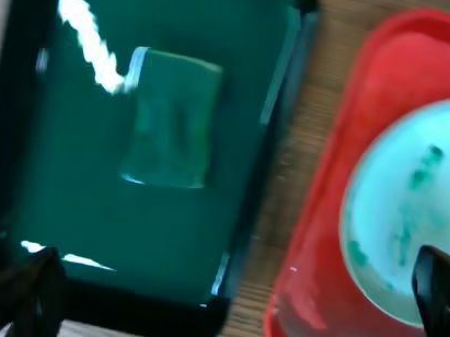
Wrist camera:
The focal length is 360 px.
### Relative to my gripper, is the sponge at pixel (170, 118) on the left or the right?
left

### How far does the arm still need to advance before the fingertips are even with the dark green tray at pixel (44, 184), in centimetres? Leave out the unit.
15.6

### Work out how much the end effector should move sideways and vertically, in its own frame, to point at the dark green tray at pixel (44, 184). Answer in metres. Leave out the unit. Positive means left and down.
[0.149, 0.076]

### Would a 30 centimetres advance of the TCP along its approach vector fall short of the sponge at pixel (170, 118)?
No.

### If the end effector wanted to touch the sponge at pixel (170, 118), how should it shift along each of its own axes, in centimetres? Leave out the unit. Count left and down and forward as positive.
[4.8, 2.2, 15.5]

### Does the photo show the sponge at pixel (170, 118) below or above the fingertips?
Above.

